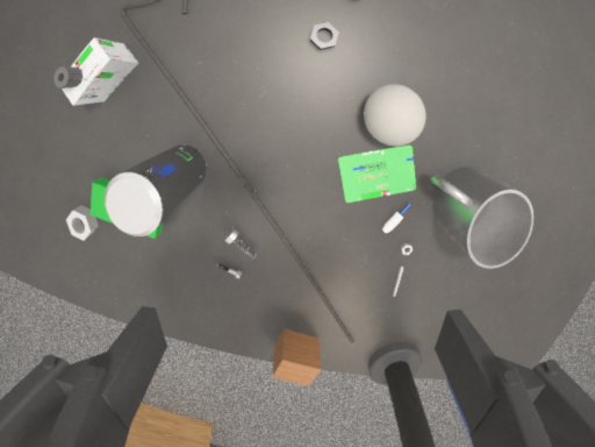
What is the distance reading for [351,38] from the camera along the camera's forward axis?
281mm

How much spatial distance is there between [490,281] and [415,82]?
31.0 cm

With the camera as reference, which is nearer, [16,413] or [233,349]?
[16,413]

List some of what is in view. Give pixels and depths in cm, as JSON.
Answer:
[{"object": "can", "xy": [153, 189], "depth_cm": 21.1}, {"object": "plug", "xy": [395, 219], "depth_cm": 35.1}, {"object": "nut", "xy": [327, 28], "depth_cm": 26.8}, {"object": "ball", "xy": [394, 114], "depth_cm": 25.6}, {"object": "mug", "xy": [492, 225], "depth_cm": 33.5}, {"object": "bolt", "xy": [239, 243], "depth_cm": 36.0}]

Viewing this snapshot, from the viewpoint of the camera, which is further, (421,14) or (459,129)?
(459,129)

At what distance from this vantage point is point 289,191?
0.349 m

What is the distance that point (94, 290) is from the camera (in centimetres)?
41.0

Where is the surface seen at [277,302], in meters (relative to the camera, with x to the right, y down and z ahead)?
(-0.028, 0.106, 0.410)

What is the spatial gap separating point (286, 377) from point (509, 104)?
46.1 centimetres

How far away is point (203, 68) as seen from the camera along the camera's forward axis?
0.293m

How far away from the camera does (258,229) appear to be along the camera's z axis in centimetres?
36.7

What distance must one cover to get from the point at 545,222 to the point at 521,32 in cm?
27.5

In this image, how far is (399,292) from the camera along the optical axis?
40.5 centimetres

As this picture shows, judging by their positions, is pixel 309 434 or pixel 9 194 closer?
pixel 9 194

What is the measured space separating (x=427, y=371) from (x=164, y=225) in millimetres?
491

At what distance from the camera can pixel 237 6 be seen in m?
0.266

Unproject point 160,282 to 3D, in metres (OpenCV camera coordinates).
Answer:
(-0.191, 0.082, 0.400)

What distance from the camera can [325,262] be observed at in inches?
15.16
